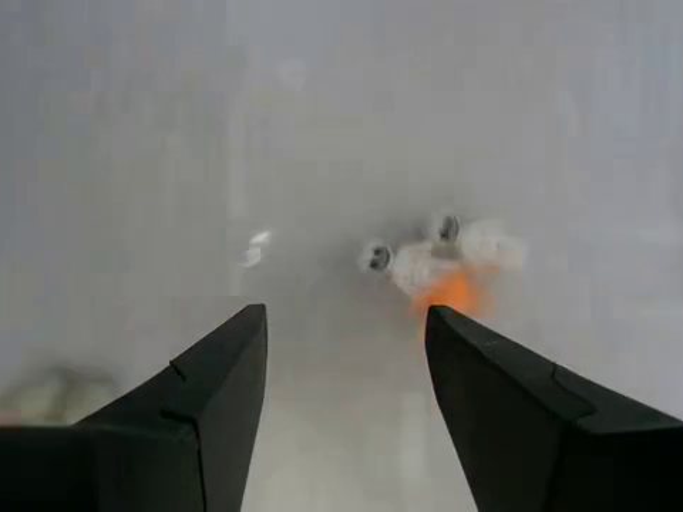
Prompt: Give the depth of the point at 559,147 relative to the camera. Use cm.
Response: 17.4 centimetres

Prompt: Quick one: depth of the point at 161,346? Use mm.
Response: 161 millimetres

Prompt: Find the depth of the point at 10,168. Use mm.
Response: 160 millimetres

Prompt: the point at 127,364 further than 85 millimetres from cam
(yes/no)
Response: Yes

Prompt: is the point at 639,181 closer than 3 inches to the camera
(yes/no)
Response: No

